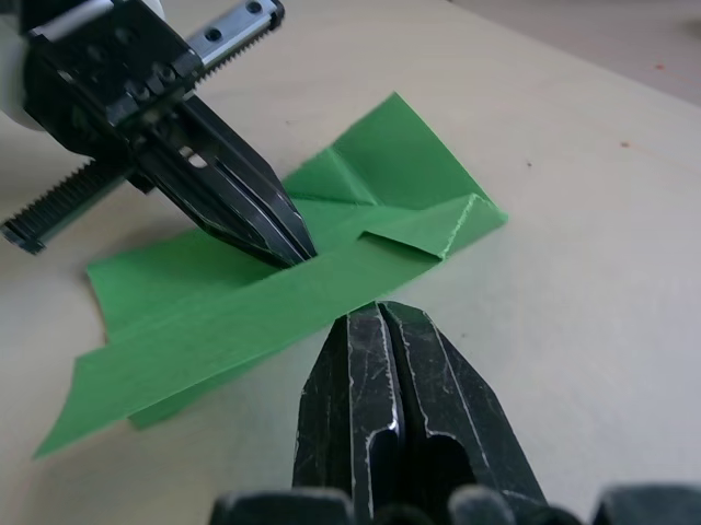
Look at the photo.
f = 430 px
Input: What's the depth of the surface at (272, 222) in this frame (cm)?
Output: 15.1 centimetres
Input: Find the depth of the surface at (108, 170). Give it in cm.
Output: 14.9 centimetres
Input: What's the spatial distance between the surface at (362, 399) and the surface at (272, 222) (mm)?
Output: 100 millimetres
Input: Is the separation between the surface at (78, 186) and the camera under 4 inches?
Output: No
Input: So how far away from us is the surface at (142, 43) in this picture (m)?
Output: 0.130 metres
